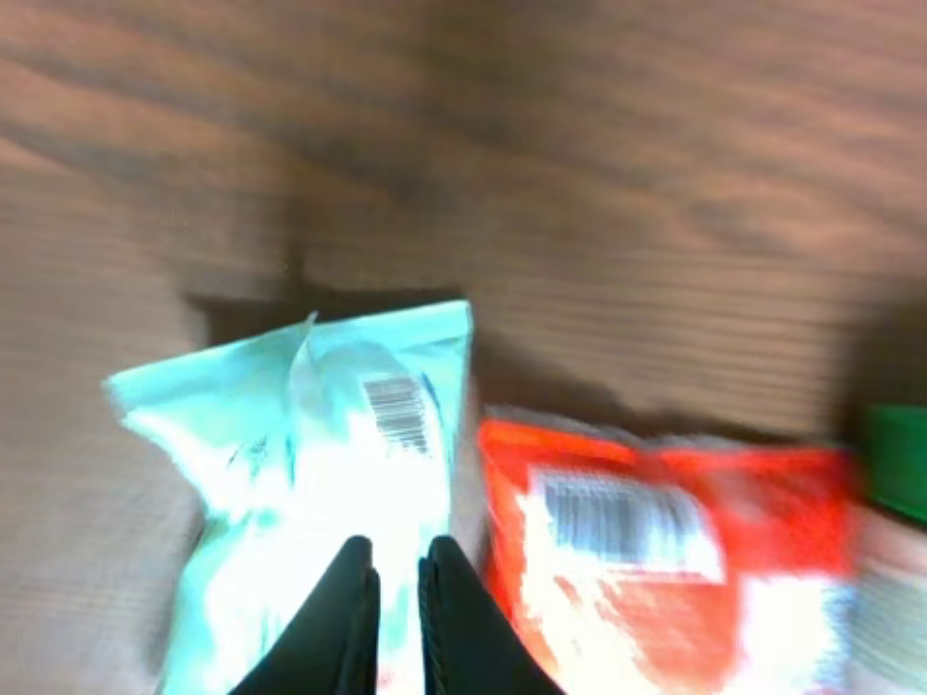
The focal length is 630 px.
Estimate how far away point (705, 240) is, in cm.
17.1
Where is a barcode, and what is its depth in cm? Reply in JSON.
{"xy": [394, 394], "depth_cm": 13.7}
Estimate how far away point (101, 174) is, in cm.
15.3
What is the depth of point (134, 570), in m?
0.163
